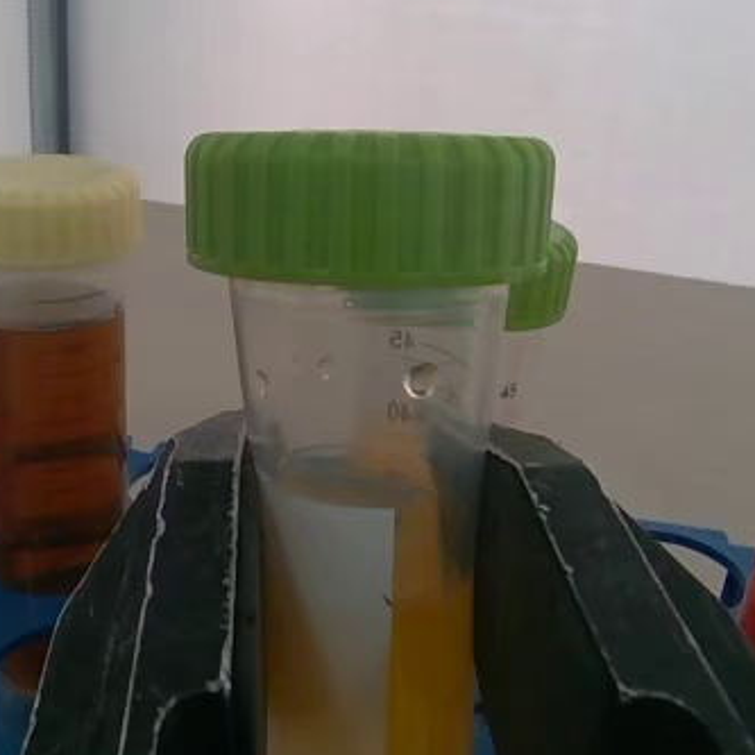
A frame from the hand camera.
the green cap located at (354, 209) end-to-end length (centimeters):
3.0
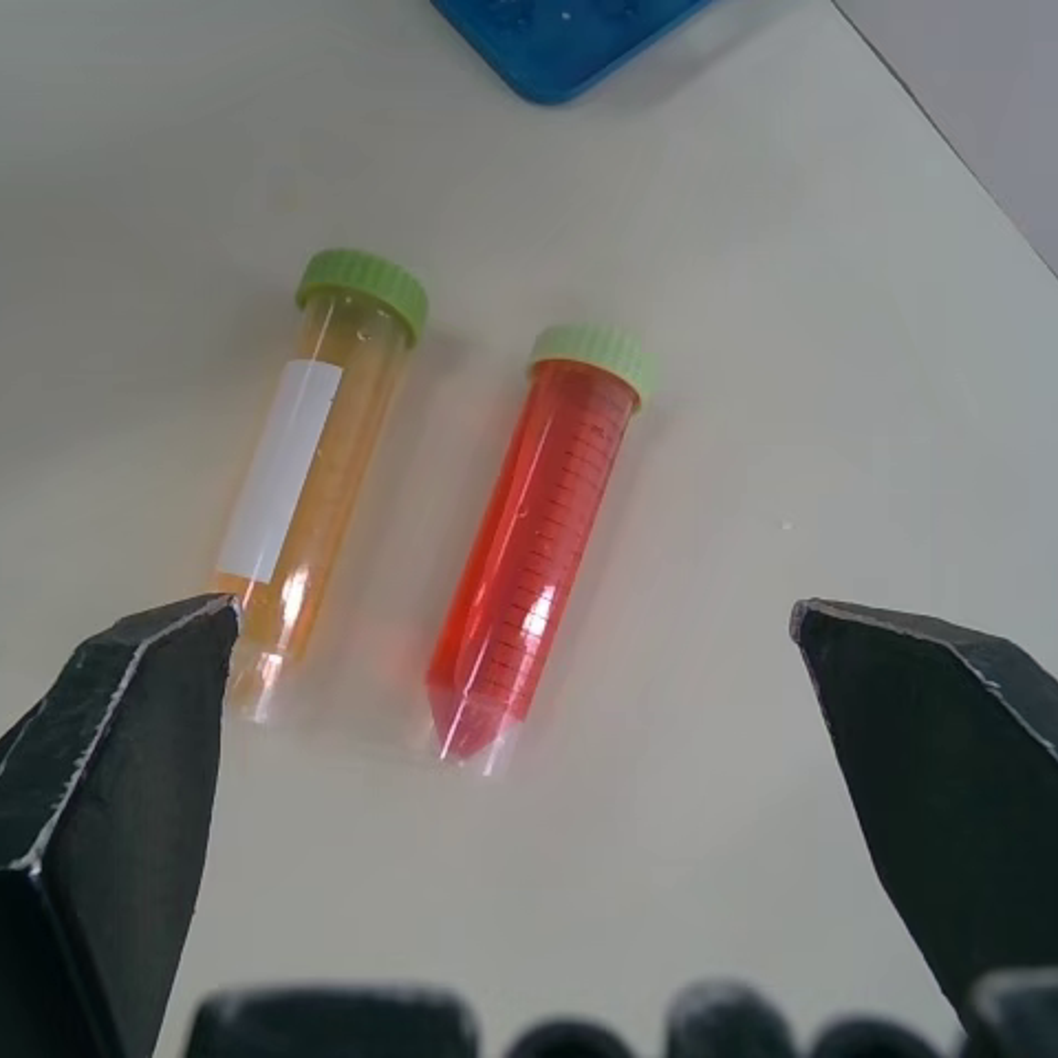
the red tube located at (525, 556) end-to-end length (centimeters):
10.9
